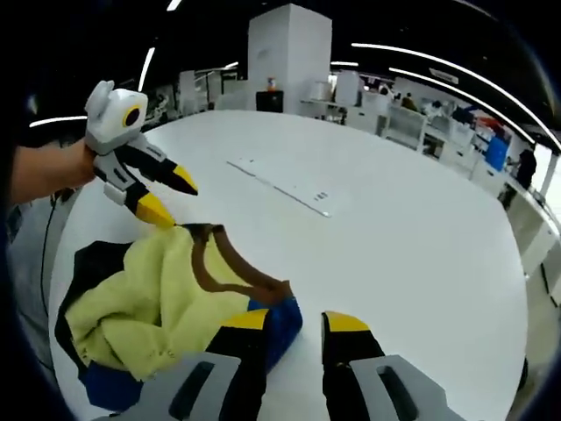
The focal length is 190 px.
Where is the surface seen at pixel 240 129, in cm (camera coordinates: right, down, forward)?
(-20.5, -39.7, 68.0)

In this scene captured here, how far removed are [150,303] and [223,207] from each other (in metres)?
0.19

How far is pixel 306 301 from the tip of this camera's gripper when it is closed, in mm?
45

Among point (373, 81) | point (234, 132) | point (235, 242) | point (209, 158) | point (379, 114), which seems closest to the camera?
point (235, 242)

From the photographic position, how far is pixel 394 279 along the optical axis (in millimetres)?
182

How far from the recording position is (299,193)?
1.005 ft

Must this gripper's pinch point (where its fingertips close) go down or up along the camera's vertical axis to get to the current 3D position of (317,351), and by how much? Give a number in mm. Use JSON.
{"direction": "down", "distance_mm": 52}

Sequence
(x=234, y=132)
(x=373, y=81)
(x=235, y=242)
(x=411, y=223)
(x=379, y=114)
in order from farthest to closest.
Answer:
(x=373, y=81) → (x=379, y=114) → (x=234, y=132) → (x=411, y=223) → (x=235, y=242)

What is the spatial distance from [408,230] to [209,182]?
363 millimetres

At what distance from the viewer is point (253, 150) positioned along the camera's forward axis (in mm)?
466

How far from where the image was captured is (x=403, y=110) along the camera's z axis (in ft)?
4.42

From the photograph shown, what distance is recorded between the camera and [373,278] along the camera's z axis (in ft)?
0.61

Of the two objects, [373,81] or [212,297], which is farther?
[373,81]

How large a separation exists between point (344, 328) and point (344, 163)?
1.301 ft

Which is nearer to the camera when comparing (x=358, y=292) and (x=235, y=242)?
(x=358, y=292)

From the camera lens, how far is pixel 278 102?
2.24m

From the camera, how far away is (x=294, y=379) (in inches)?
4.41

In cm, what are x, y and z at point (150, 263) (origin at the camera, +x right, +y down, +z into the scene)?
(-13.1, 3.6, 13.5)

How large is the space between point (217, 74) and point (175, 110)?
1721 millimetres

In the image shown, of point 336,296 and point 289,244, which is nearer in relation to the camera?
point 336,296

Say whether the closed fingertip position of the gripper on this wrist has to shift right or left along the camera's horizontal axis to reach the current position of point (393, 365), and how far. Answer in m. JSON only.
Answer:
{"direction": "right", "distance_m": 0.028}

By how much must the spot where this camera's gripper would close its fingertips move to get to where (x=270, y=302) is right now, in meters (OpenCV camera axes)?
(-0.028, 0.011, 0.021)

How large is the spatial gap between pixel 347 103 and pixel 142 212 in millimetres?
2399

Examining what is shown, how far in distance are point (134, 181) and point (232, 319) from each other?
0.18 m

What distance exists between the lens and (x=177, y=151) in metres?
0.52

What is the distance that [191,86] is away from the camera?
12.492ft

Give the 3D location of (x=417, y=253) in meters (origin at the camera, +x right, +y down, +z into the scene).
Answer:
(0.174, 0.039, 0.209)
